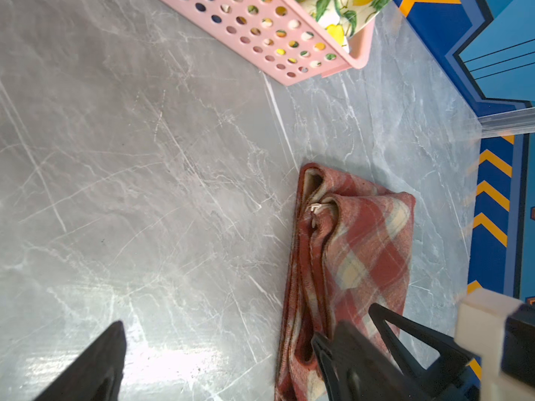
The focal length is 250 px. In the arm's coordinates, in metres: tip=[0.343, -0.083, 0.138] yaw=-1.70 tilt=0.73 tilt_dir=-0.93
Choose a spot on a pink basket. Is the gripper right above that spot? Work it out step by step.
Pink basket: at (237, 4)
Where the gripper would land: (142, 261)
Error right in the picture: about 0.053 m
Error up in the picture: about 0.180 m
Picture right, in the arm's axes = (cos(yaw), sin(yaw)) = (cos(-1.70), sin(-1.70)) = (-0.129, -0.992)
Picture up, in the arm's axes = (-sin(yaw), cos(yaw)) = (0.992, -0.129)
Move = error right * picture right + error up * picture up = 0.053 * (-0.129, -0.992) + 0.180 * (0.992, -0.129) = (0.172, -0.076) m
Goal = tip + move = (0.343, -0.083) + (0.172, -0.076) = (0.515, -0.159) m
Distance to move = sqrt(0.172^2 + (-0.076)^2) = 0.188 m
Lined up (within 0.02 m)? 0.188 >= 0.02, so no
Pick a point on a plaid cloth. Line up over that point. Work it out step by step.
Plaid cloth: at (354, 221)
Where the gripper would land: (142, 261)
Error right in the picture: about 0.201 m
Error up in the picture: about 0.024 m
Picture right, in the arm's axes = (cos(yaw), sin(yaw)) = (cos(-1.70), sin(-1.70)) = (-0.129, -0.992)
Picture up, in the arm's axes = (-sin(yaw), cos(yaw)) = (0.992, -0.129)
Move = error right * picture right + error up * picture up = 0.201 * (-0.129, -0.992) + 0.024 * (0.992, -0.129) = (-0.002, -0.202) m
Goal = tip + move = (0.343, -0.083) + (-0.002, -0.202) = (0.341, -0.285) m
Distance to move = sqrt((-0.002)^2 + (-0.202)^2) = 0.202 m
Already lined up (within 0.02 m)? 0.202 >= 0.02, so no
